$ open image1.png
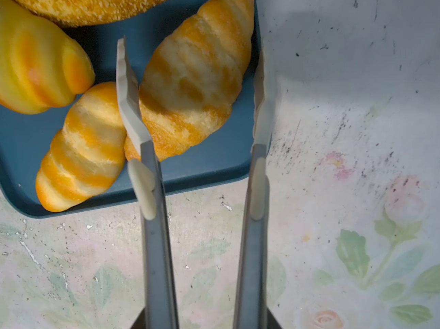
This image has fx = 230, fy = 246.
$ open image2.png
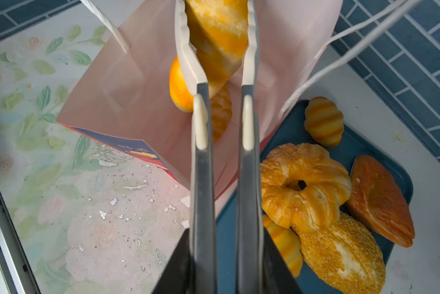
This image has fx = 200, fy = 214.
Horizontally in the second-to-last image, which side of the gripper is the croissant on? left
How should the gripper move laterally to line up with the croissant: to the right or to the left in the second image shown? right
